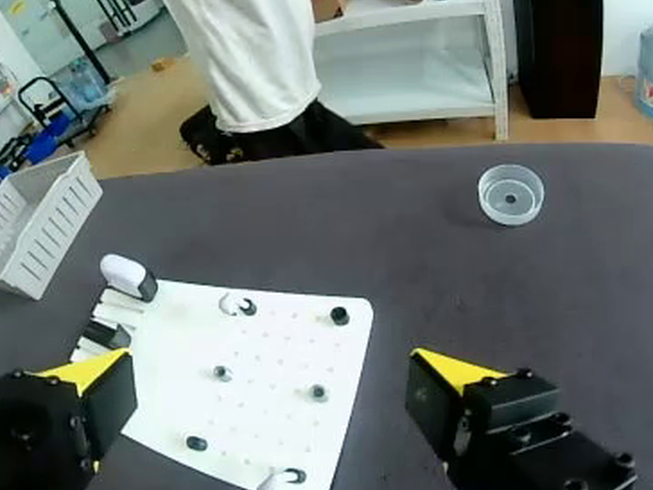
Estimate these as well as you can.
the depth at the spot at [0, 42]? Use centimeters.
Estimated at 261.0cm.
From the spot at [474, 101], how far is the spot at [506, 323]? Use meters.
It's about 1.310m.
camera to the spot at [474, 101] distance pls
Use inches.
Looks like 52.0in.
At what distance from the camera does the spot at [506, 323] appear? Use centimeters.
I'd say 25.0cm.
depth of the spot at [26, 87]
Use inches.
Somewhere near 94.0in.
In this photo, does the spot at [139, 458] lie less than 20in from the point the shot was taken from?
yes
